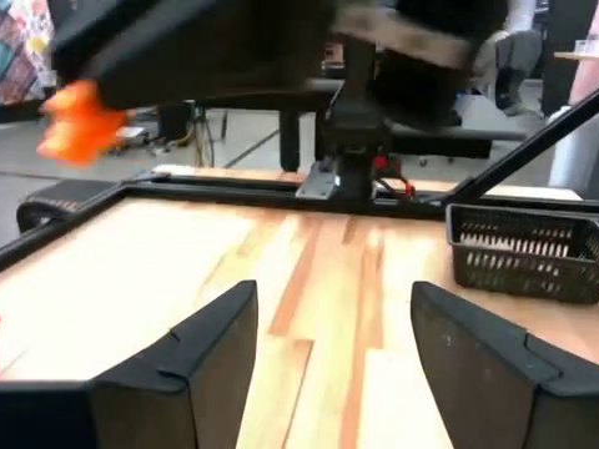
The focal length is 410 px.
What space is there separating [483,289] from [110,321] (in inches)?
14.14

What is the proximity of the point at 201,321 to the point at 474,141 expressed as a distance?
857 mm

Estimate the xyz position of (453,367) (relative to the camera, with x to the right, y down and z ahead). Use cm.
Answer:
(3.2, 2.9, 8.2)

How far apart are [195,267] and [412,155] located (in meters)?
0.591

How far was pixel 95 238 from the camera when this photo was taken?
1.689 ft

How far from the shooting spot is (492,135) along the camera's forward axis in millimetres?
810

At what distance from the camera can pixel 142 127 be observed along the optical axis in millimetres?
4463

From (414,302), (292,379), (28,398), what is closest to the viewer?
(28,398)

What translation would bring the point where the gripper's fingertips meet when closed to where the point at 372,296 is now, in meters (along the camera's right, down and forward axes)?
(0.062, 0.051, 0.290)

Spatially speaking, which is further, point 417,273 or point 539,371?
point 417,273

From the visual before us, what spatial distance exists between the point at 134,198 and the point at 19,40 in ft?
17.598

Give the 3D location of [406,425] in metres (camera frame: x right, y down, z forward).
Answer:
(0.070, 0.132, 0.262)

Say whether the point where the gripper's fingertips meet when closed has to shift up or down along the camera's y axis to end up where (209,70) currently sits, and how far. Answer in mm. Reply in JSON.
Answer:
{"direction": "up", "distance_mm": 69}

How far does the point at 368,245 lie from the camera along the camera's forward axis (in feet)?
1.638

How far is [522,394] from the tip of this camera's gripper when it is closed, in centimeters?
5.4

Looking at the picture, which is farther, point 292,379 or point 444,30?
point 292,379

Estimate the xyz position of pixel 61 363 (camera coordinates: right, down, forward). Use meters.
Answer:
(-0.187, 0.109, 0.314)

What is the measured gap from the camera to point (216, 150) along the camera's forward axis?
13.458 feet

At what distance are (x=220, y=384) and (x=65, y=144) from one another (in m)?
0.083

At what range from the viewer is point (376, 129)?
532 mm

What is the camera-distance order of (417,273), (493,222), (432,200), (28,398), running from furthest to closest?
(432,200) → (493,222) → (417,273) → (28,398)

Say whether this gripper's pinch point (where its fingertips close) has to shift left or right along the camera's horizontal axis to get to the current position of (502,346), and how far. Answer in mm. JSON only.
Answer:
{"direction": "right", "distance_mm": 25}

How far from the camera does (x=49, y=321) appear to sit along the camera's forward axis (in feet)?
1.192

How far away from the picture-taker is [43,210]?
0.530 metres

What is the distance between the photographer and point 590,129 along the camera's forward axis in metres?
2.751

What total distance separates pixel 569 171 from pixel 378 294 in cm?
312.6

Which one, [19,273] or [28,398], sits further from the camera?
[19,273]
